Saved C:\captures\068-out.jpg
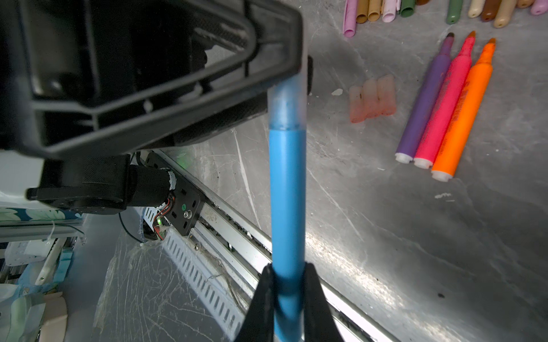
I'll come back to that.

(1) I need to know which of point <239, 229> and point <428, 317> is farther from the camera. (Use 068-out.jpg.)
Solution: Point <239, 229>
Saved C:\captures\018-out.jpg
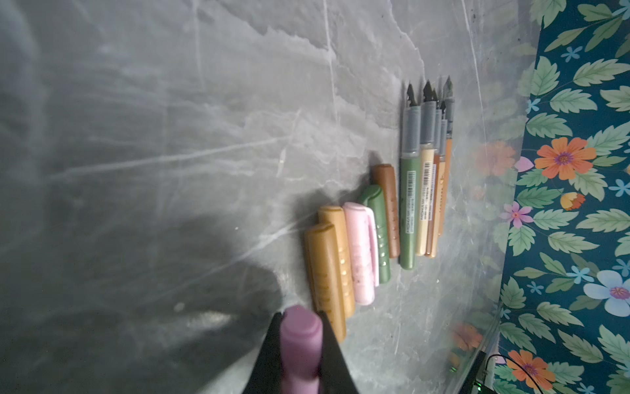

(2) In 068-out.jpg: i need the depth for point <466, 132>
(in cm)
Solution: 16.2 centimetres
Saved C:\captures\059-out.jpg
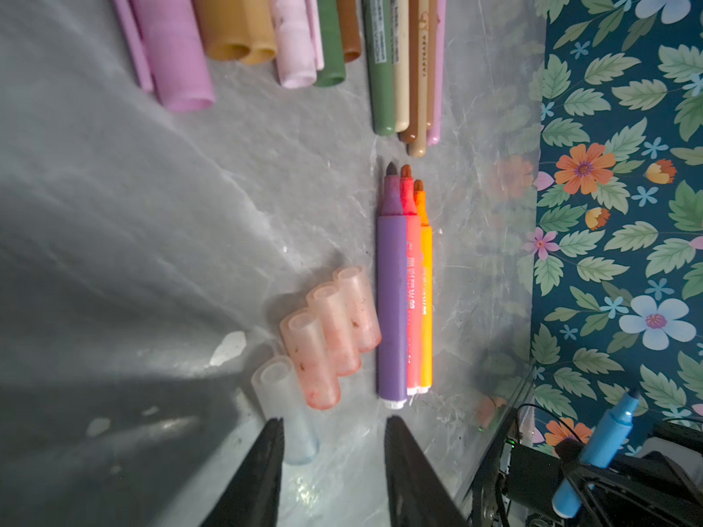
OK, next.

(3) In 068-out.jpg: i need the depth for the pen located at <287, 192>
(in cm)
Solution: 7.3 centimetres
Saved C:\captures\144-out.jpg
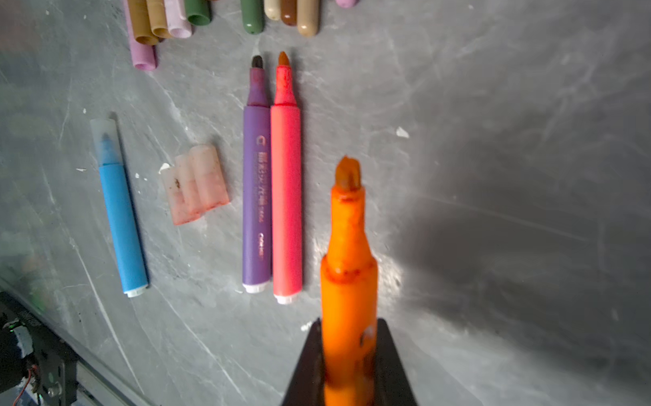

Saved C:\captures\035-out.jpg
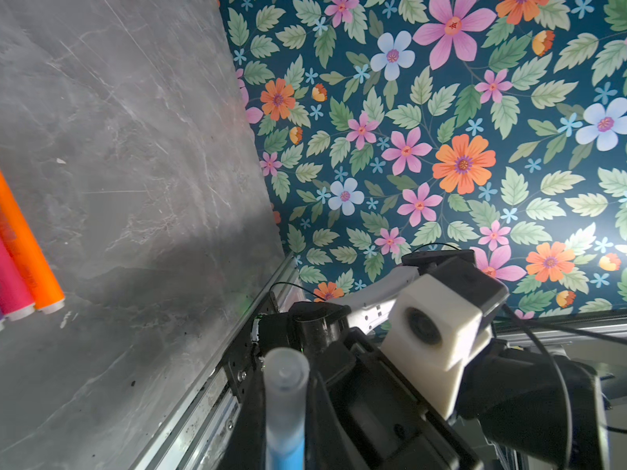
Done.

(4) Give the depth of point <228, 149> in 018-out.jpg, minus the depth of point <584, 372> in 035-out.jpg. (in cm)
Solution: -12.1 centimetres
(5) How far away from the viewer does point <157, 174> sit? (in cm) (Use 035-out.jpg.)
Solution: 28.8 centimetres
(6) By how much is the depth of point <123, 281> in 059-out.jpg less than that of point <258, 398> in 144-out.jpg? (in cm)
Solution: 11.8 centimetres
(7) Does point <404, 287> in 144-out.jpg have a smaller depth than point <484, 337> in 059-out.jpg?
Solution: Yes
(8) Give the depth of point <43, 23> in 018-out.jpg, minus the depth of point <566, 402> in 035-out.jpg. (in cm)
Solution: -12.9 centimetres
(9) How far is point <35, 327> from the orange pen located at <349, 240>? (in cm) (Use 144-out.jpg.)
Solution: 45.8 centimetres
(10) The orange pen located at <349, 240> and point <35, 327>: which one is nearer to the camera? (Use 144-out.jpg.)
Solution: The orange pen located at <349, 240>
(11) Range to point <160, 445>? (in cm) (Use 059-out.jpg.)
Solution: 8.0 centimetres
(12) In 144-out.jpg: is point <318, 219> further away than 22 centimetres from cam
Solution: No
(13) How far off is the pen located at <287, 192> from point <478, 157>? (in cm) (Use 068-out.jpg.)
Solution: 18.9 centimetres
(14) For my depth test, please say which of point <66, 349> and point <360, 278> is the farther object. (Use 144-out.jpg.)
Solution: Point <66, 349>
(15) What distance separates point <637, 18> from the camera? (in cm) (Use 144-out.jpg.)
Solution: 7.7 centimetres
